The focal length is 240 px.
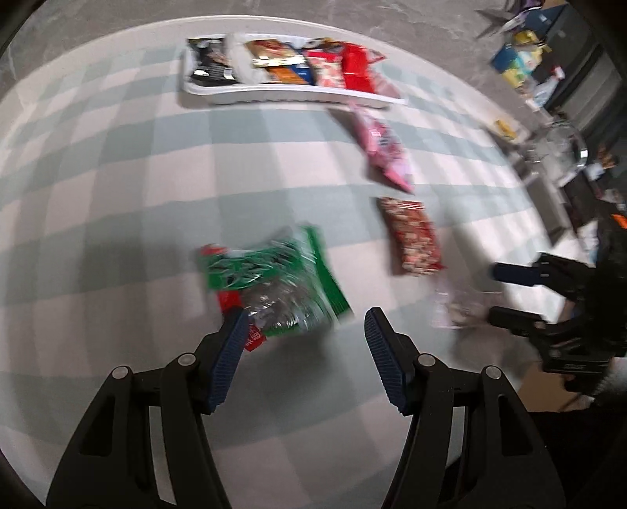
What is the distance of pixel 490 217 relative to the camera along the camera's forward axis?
304 mm

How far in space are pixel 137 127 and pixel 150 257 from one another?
0.151 metres

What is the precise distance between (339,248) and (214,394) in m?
0.146

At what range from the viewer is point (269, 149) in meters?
0.208

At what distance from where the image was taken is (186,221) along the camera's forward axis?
16.1 centimetres

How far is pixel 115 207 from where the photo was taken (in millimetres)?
147

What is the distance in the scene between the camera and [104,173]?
15.2 centimetres

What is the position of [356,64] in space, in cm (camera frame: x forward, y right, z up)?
(27.5, 7.5, 27.9)

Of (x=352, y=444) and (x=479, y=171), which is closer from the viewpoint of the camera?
(x=352, y=444)

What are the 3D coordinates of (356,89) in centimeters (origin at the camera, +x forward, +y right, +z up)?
(28.4, 7.1, 23.0)

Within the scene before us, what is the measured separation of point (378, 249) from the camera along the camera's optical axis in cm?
20.2

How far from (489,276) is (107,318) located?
0.375m

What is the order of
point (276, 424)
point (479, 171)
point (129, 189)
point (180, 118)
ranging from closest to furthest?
point (276, 424) < point (129, 189) < point (180, 118) < point (479, 171)

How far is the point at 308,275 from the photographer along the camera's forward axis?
0.145m

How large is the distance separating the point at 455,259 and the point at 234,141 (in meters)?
0.254

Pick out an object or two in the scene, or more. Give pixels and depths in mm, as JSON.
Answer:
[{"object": "green packet", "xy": [274, 282], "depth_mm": 139}]

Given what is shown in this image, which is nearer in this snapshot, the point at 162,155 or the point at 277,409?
the point at 277,409

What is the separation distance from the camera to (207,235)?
0.162m
